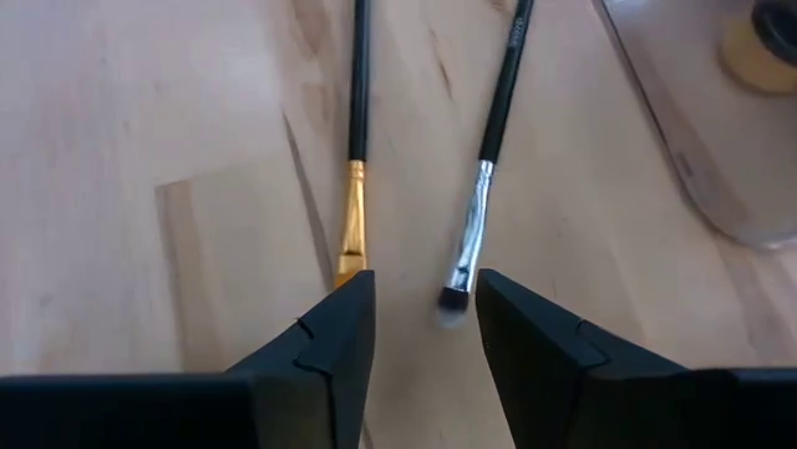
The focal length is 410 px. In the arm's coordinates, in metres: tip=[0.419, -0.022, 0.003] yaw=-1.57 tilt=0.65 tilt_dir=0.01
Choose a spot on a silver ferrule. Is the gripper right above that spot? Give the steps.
Silver ferrule: at (471, 243)
Going straight down, the gripper lands at: (432, 295)
Error right in the picture ≈ 0.012 m
Error up in the picture ≈ 0.015 m
Picture right, in the arm's axes = (cos(yaw), sin(yaw)) = (cos(-1.57), sin(-1.57)) = (0.001, -1.000)
Picture up, in the arm's axes = (-sin(yaw), cos(yaw)) = (1.000, 0.001)
Move = error right × picture right + error up × picture up = 0.012 × (0.001, -1.000) + 0.015 × (1.000, 0.001) = (0.015, -0.012) m
New position = tip + move = (0.419, -0.022) + (0.015, -0.012) = (0.434, -0.034) m
Length of the move = √(0.015² + (-0.012)²) = 0.019 m
Lined up (within 0.02 m)? 0.019 < 0.02, so yes
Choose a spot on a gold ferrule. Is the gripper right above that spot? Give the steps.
Gold ferrule: at (353, 225)
Going straight down, the gripper lands at: (432, 295)
Error right in the picture ≈ -0.024 m
Error up in the picture ≈ 0.020 m
Picture right, in the arm's axes = (cos(yaw), sin(yaw)) = (cos(-1.57), sin(-1.57)) = (0.001, -1.000)
Picture up, in the arm's axes = (-sin(yaw), cos(yaw)) = (1.000, 0.001)
Move = error right × picture right + error up × picture up = -0.024 × (0.001, -1.000) + 0.020 × (1.000, 0.001) = (0.020, 0.024) m
New position = tip + move = (0.419, -0.022) + (0.020, 0.024) = (0.439, 0.002) m
Length of the move = √(0.020² + 0.024²) = 0.031 m
Lined up (within 0.02 m)? 0.031 ≥ 0.02, so no
